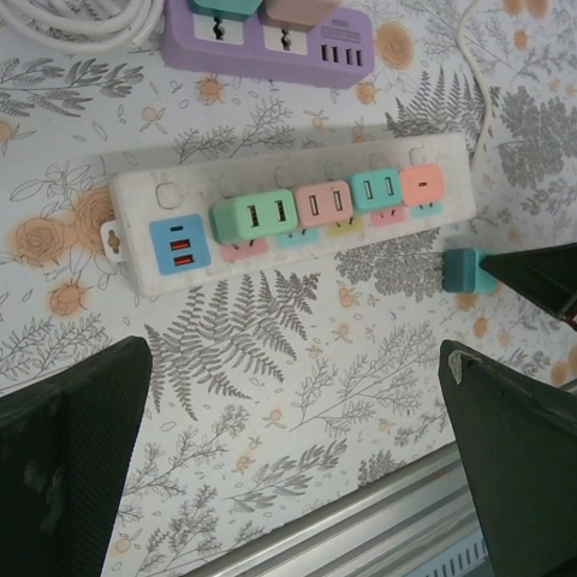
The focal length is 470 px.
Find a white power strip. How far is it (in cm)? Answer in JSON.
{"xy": [147, 197], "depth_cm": 28.8}
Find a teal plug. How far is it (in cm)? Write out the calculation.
Location: (241, 219)
Opposite edges: (249, 195), (258, 237)
Span in the image = sqrt((258 - 249)^2 + (237 - 195)^2) = 43 px
Physical span: about 2.5 cm
Depth = focal length * physical span / span in the image = 470 * 2.5 / 43 = 27.3 cm
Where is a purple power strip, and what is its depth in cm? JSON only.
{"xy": [337, 60], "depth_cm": 35.2}
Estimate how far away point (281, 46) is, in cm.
32.9
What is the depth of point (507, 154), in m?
0.485
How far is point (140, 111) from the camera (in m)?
0.314
